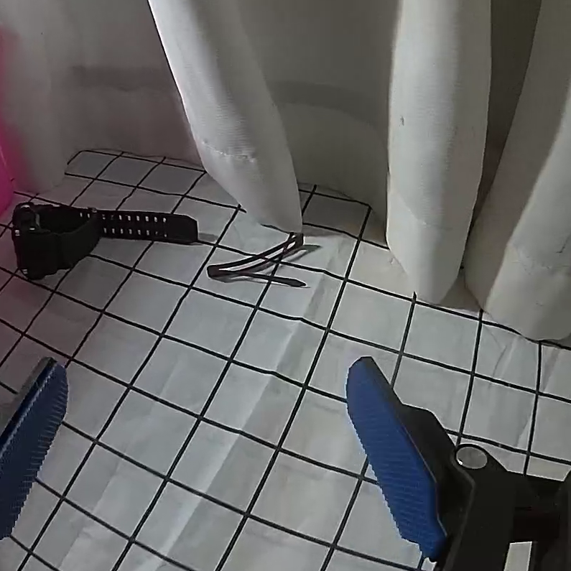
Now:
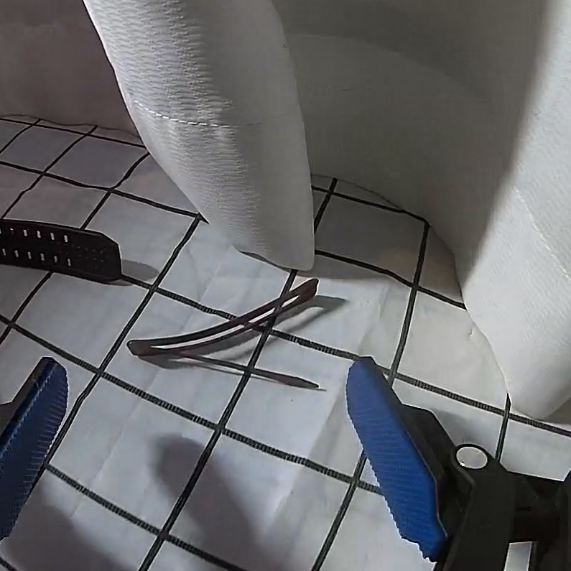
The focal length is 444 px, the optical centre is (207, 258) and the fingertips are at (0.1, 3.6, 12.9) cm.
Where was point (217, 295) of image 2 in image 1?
[251, 247]
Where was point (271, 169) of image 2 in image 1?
[276, 177]
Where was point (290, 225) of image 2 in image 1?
[288, 209]
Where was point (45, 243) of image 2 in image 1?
[150, 224]
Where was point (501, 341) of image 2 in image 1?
[404, 260]
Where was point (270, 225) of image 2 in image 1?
[277, 206]
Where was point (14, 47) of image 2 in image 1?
[104, 102]
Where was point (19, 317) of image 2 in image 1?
[137, 265]
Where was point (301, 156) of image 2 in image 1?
[291, 171]
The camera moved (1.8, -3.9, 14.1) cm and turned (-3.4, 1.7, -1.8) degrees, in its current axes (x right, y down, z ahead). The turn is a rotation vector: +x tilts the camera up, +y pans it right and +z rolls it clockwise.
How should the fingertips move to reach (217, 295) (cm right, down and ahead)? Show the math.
In image 1: (251, 247)
Lens distortion: small
Without the rotation = (251, 247) rotated by (3.4, -1.7, 1.8) degrees = (239, 222)
Shift in y = 222 − 295 = -73 px
Pixels from centre = 222 − 258 = -36 px
Depth = (focal length × move down − pixels from centre × move ahead) / shift = (444 × (-3.9) − (-36) × 14.1) / (-73) = (-1731.6 − (-507.6)) / (-73) = -1224 / (-73) = 16.8 cm
Right of the camera = (x − centre x) × depth / focal length = (217 − 207) × 16.8 / 444 = 0.4 cm
Down from the camera = (y − centre y) × depth / focal length = (295 − 258) × 16.8 / 444 = 1.4 cm
Offset = (right, down, depth) − fingertips = (0.4, 1.4, 16.8) − (0.1, 3.6, 12.9) = (0.3, -2.2, 3.9) cm
Would the fingertips close on that exact spot? no
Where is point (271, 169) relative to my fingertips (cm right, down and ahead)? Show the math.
In image 1: (276, 177)
Lens distortion: too large to triangulate
Depth by eye ≈ 12.8 cm
Right of the camera = (x − centre x) × depth / focal length = (271 − 207) × 12.8 / 444 = 1.8 cm
Down from the camera = (y − centre y) × depth / focal length = (169 − 258) × 12.8 / 444 = -2.6 cm
Offset = (right, down, depth) − fingertips = (1.8, -2.6, 12.8) − (0.1, 3.6, 12.9) = (1.7, -6.2, -0.1) cm
Would the fingertips close on that exact spot? no
